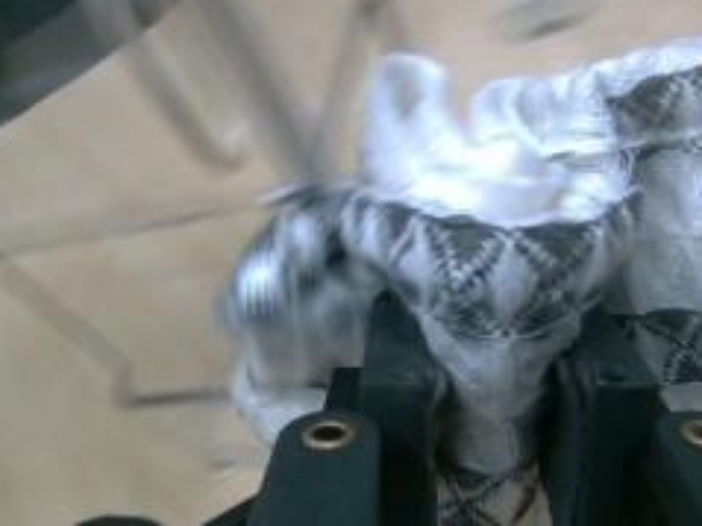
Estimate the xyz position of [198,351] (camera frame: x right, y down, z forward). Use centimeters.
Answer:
(-5.2, 3.1, 22.9)

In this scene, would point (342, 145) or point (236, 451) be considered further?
point (342, 145)

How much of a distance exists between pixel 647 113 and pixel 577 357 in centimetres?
3.2

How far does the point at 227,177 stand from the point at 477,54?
0.422ft

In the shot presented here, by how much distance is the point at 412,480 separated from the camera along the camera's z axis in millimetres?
73

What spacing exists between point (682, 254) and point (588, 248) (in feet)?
0.059

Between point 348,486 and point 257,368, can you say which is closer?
point 348,486

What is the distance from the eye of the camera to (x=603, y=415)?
0.225 ft

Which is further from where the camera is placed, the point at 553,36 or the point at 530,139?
the point at 553,36

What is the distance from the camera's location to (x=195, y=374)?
222mm

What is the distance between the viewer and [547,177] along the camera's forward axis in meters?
0.076

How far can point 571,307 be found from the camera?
7.3 cm

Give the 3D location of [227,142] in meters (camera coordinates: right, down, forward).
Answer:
(-0.058, -0.058, 0.321)

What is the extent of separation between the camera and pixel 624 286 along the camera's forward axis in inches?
3.37

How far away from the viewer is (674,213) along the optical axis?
0.078 meters

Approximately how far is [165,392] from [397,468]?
16.4 cm

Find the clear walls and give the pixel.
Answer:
(165,233)

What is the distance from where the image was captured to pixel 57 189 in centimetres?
34.8
